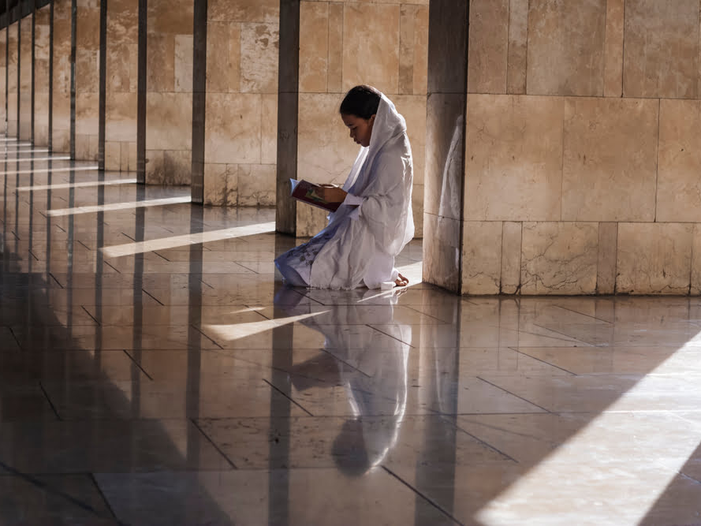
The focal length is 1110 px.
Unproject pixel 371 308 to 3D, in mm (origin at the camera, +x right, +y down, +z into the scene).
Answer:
(153, 342, 8321)

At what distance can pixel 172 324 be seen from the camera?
730cm

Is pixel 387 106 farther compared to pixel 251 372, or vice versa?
pixel 387 106

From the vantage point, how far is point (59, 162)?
96.1 ft

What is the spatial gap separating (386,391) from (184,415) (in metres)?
1.12

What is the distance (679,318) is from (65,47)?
30367mm

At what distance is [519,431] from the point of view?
494cm

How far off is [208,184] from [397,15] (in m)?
5.58

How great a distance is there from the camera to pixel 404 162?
30.7 feet

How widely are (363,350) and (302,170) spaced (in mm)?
6964

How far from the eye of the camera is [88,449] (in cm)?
443

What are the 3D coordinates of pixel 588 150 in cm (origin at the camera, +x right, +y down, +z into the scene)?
(199, -94, 928)

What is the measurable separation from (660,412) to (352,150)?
8470 mm

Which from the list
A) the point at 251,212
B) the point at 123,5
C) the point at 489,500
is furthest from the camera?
the point at 123,5

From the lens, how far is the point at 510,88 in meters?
9.07

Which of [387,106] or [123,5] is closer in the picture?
[387,106]

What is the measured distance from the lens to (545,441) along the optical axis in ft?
15.7

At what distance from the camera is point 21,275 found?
919 cm

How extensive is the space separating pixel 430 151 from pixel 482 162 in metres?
0.77

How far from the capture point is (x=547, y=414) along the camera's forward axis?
527 centimetres

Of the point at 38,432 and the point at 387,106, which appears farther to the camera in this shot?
the point at 387,106

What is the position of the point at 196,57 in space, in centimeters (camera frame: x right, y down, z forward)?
(-245, -327, 1773)

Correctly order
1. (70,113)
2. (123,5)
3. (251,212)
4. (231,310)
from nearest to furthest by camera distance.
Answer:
(231,310) < (251,212) < (123,5) < (70,113)
